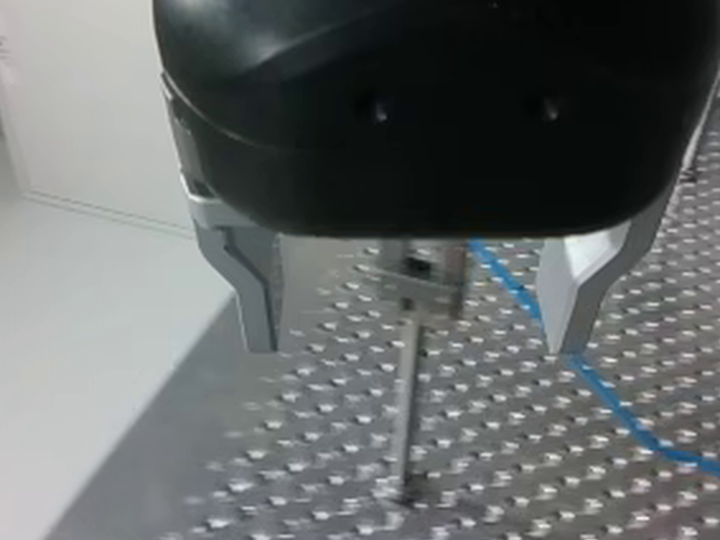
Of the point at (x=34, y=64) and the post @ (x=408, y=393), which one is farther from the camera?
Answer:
The point at (x=34, y=64) sits farther back.
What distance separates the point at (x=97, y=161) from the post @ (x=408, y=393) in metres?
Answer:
The distance is about 1.467 m.
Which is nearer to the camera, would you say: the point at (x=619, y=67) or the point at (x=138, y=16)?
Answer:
Going with the point at (x=619, y=67).
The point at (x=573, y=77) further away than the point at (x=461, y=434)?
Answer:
no
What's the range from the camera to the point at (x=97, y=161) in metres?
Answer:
Somewhere near 1.632 m.
